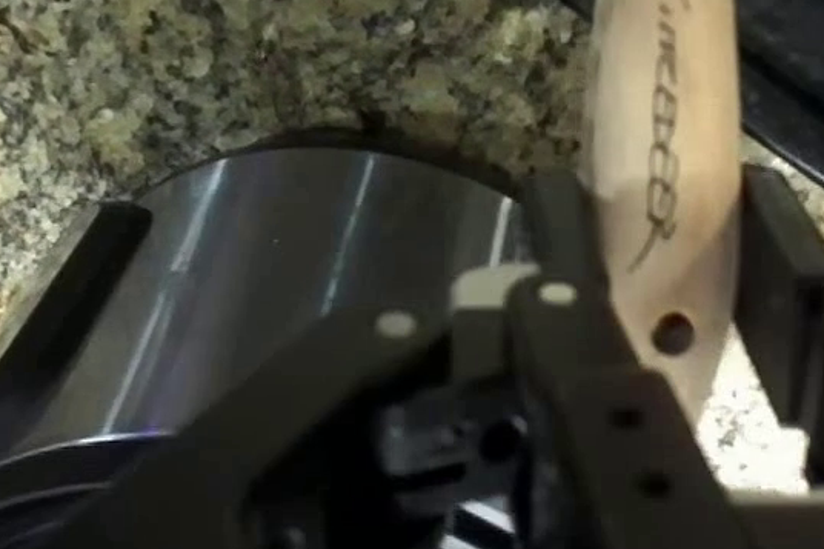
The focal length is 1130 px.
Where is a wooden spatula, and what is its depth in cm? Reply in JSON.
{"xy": [667, 33], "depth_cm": 16.2}
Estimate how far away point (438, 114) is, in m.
0.427
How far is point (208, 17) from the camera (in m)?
0.416
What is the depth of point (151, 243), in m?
0.363
